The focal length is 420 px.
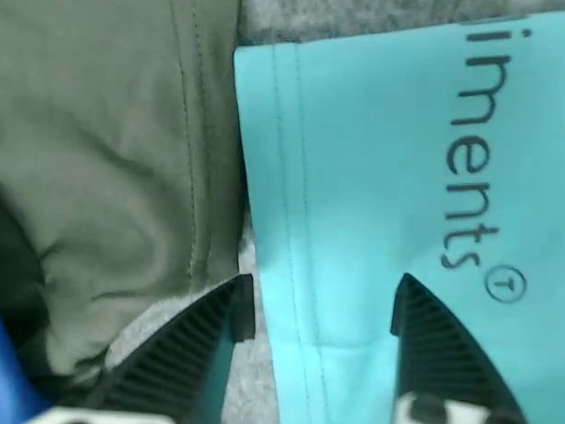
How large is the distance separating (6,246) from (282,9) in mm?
116

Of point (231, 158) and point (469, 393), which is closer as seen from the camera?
point (469, 393)

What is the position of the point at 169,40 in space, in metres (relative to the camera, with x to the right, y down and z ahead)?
(-0.032, -0.048, 0.119)

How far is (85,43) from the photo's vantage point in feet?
0.394

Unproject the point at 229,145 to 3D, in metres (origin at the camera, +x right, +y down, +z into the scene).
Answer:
(-0.017, -0.021, 0.134)

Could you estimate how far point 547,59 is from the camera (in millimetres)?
110

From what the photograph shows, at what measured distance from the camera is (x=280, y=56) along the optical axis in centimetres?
11.8

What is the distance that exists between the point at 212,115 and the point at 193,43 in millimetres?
21

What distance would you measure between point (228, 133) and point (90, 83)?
4.3cm

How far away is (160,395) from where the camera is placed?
0.285 feet

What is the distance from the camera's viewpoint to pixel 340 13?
0.121 metres

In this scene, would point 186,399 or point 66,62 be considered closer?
point 186,399

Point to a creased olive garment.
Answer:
(103, 130)

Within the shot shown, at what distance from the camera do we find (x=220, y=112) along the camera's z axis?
12.8 centimetres

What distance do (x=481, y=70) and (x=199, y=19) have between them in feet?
0.250

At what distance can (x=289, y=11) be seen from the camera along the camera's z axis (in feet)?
0.397

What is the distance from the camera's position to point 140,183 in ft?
0.436
